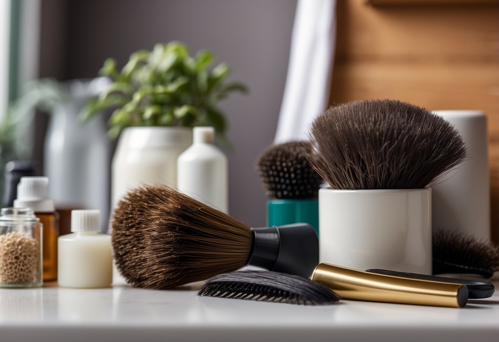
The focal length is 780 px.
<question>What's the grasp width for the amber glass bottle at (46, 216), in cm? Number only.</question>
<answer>3.4</answer>
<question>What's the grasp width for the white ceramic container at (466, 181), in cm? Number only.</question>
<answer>4.5</answer>
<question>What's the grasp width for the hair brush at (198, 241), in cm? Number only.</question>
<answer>5.4</answer>
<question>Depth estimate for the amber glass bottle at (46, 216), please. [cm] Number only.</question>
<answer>59.2</answer>
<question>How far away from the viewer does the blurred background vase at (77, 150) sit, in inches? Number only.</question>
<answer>37.4</answer>
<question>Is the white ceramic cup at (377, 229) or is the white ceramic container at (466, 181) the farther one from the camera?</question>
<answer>white ceramic container</answer>
